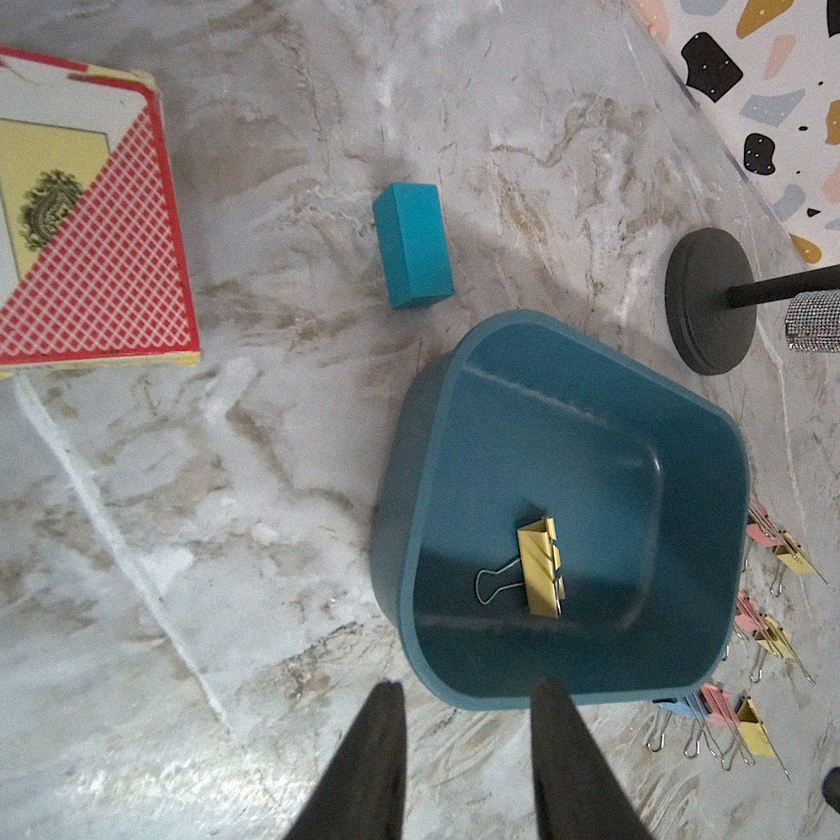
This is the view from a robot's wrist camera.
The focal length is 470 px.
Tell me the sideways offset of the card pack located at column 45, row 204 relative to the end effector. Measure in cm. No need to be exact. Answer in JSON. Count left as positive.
{"left_cm": 14}
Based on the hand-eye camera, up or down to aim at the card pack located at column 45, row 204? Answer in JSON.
{"result": "up"}
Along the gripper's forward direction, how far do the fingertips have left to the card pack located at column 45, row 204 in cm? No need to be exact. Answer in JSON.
{"result_cm": 11}
